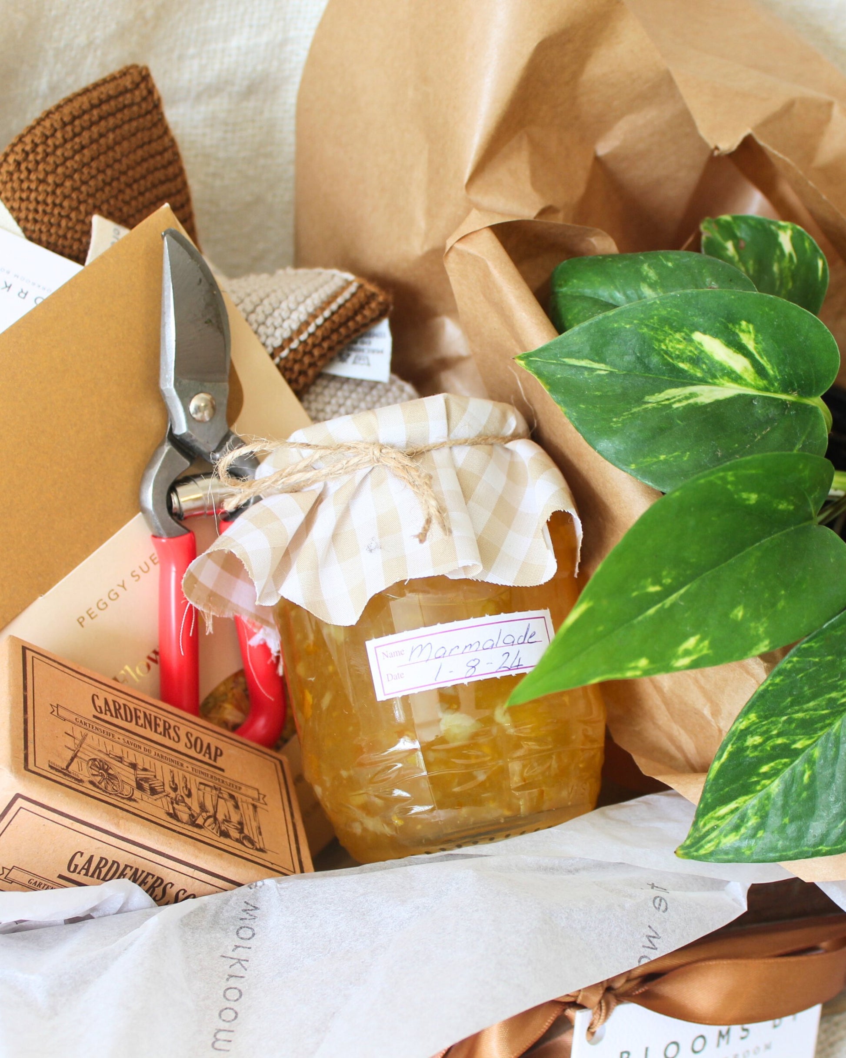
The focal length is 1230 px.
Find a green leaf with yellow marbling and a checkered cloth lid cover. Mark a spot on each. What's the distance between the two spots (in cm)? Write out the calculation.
Green leaf with yellow marbling: at (692, 382), depth ≈ 29.0 cm
Checkered cloth lid cover: at (389, 517), depth ≈ 31.4 cm
Gap across the image ≈ 7.8 cm
Depth gap = 31.4 − 29.0 = 2.4 cm
Straight-line distance = √(gap across the image² + depth gap²) = √(7.8² + 2.4²) = 8.2 cm
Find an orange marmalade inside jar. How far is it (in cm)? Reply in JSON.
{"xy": [440, 728], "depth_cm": 32.0}
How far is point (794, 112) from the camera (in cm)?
36.7
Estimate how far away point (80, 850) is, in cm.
30.9
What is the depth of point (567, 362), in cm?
28.5
